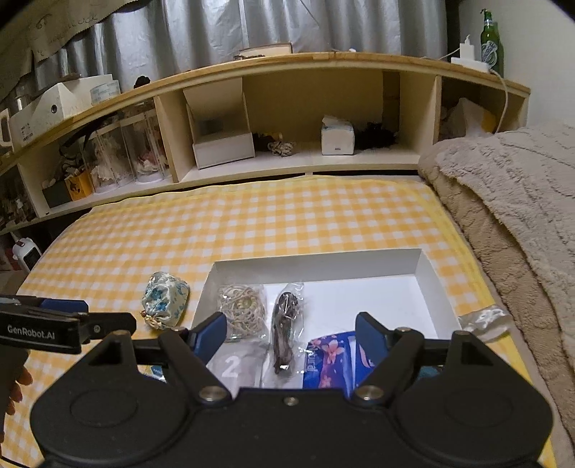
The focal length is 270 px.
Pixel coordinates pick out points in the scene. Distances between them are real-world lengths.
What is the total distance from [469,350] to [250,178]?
67.7 centimetres

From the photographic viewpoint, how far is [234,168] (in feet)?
2.28

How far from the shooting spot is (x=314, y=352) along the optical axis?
276mm

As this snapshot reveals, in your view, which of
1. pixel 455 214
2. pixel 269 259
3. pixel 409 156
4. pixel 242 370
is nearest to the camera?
pixel 242 370

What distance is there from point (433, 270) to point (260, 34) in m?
0.87

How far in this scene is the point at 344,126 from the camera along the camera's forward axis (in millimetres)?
666

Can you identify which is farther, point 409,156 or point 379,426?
point 409,156

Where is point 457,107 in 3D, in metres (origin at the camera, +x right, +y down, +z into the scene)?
(0.528, -0.458, 0.653)

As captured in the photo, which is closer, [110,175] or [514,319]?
[514,319]

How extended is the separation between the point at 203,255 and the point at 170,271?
0.07 m

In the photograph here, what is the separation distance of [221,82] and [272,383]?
68.6 centimetres

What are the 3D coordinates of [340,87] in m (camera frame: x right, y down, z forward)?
(0.149, -0.517, 0.732)

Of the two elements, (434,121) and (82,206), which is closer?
(434,121)

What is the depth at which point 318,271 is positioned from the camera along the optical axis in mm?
396

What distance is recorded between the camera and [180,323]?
1.215ft

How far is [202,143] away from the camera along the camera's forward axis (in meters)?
0.69

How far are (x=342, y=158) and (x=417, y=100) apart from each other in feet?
0.96

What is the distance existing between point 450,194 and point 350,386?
451 millimetres

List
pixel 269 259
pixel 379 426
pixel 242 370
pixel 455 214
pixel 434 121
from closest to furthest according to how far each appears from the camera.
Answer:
pixel 379 426, pixel 242 370, pixel 269 259, pixel 455 214, pixel 434 121

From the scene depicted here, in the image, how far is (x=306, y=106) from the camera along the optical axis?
2.519 feet

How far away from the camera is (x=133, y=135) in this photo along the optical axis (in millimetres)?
695

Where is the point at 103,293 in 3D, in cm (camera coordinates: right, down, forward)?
(-36.2, 8.3, 41.2)

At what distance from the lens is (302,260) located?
389 mm
